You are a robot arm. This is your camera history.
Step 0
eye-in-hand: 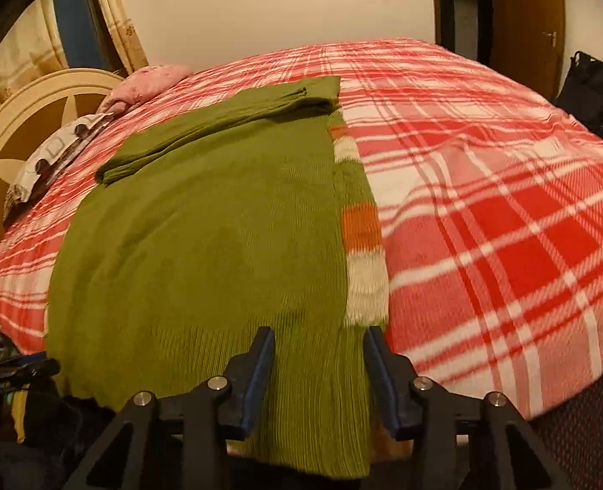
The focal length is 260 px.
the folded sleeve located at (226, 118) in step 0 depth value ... 30.6 centimetres.
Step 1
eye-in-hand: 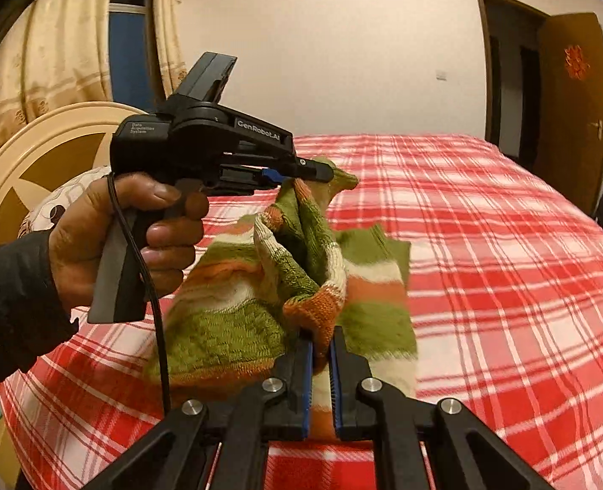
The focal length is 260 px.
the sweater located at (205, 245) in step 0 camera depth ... 18.2 centimetres.
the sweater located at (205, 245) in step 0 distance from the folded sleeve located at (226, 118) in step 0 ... 21.0 centimetres.
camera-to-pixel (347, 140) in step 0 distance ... 22.4 centimetres.
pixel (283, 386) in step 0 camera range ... 11.0 centimetres.
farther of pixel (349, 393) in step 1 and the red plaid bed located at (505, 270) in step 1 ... The red plaid bed located at (505, 270) in step 1.
